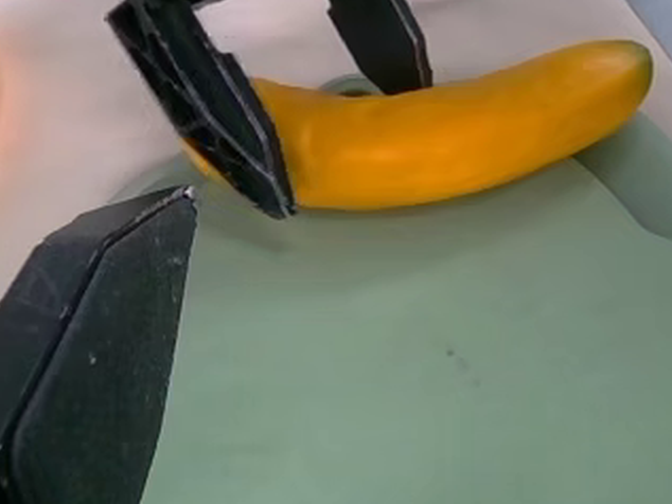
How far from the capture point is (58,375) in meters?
0.069

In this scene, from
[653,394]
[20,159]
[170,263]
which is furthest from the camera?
[20,159]

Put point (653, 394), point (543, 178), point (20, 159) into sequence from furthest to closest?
point (20, 159)
point (543, 178)
point (653, 394)

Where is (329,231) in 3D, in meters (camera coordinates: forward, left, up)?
(0.262, 0.002, 0.007)

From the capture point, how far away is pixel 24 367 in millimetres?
68

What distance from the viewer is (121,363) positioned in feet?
0.266

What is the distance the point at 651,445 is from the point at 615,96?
107 millimetres

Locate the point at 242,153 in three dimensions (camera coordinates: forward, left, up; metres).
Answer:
(0.240, 0.026, 0.028)

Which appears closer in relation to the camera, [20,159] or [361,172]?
[361,172]

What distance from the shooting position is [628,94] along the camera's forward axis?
0.249 metres

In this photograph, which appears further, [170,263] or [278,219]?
[278,219]

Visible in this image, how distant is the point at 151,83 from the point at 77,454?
0.199 meters

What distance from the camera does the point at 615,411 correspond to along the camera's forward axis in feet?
0.672

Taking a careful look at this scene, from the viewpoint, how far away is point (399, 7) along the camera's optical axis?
266 millimetres

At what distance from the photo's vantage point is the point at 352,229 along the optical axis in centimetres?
26.1

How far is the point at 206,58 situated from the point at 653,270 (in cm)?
13.8

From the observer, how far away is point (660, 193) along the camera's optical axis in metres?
0.246

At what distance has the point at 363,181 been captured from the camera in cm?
24.5

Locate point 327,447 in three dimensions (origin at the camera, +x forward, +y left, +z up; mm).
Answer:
(215, 2, -48)

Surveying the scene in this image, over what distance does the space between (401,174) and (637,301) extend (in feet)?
0.246

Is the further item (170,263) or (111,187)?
(111,187)

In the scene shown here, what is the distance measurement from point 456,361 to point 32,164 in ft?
0.605

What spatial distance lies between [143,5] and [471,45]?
0.446ft
